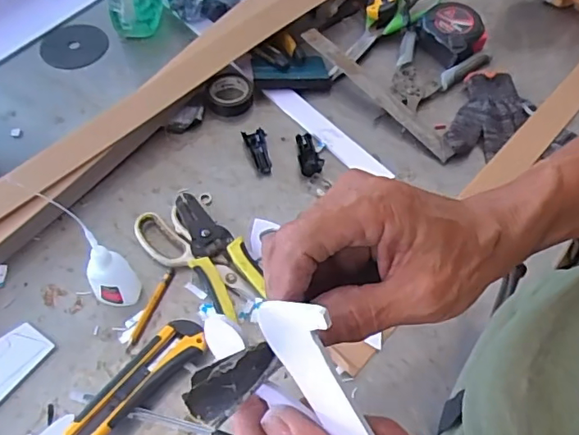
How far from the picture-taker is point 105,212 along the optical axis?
0.575 meters

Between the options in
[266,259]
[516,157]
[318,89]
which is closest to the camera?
[266,259]

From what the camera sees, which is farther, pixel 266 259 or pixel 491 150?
pixel 491 150

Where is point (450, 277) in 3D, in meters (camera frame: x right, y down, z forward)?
(0.073, 0.027, 0.239)

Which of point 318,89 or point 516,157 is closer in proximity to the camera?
point 516,157

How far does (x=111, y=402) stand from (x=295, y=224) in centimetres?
30.4

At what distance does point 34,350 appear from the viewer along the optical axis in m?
0.485

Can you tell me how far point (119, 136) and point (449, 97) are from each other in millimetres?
414

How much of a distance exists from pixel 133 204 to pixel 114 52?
25.7 cm

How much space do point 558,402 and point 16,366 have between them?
0.437 meters

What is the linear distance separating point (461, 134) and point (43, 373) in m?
0.505

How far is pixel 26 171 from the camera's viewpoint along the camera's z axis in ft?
1.792

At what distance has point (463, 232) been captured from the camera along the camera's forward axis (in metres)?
0.244

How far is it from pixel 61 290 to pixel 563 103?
63.1 cm

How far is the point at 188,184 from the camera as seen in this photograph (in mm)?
598

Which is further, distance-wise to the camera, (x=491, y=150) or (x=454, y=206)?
(x=491, y=150)

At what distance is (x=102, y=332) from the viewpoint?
19.68 inches

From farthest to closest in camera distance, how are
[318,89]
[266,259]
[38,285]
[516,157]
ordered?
1. [318,89]
2. [516,157]
3. [38,285]
4. [266,259]

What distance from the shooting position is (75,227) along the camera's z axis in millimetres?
559

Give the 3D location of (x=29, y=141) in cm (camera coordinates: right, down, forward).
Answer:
(-30.9, -9.0, 63.2)

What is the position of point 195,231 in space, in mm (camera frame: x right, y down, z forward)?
(-96, 14, 542)

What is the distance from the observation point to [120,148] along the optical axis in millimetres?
601

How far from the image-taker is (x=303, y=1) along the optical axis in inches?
27.93
